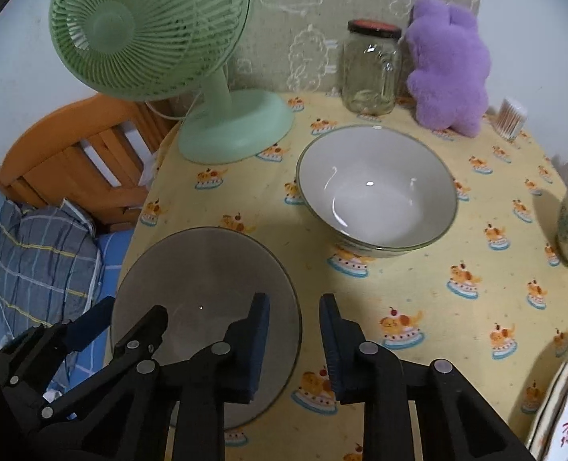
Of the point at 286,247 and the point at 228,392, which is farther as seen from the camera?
the point at 286,247

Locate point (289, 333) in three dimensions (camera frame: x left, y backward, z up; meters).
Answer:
(-0.002, -0.120, -0.053)

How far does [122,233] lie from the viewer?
25.15 inches

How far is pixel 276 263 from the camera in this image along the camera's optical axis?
0.447 feet

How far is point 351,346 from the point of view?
0.251ft

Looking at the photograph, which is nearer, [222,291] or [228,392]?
[228,392]

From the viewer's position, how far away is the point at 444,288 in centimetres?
18.4

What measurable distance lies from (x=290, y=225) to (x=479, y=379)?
23.3cm

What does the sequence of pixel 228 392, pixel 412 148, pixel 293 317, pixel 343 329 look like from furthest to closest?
pixel 412 148 → pixel 293 317 → pixel 343 329 → pixel 228 392

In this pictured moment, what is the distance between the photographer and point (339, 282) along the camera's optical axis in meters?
0.200

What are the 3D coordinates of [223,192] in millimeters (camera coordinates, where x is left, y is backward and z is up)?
(67, -267, 43)

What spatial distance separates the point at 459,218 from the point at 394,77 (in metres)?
0.203

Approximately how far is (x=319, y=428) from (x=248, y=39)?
485mm

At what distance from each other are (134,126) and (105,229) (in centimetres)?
48.3

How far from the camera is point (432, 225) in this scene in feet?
0.533

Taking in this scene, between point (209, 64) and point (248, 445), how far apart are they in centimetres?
31.8

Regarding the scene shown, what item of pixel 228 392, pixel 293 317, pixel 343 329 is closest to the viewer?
pixel 228 392

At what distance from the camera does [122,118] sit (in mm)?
375

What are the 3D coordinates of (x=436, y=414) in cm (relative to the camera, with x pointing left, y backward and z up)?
(-4.0, -4.2, -4.9)

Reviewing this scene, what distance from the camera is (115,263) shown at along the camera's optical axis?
57.9 centimetres

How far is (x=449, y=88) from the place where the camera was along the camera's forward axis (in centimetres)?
23.7

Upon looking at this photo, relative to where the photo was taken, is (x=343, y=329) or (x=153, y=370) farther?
(x=343, y=329)

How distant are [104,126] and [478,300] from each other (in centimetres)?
66.6
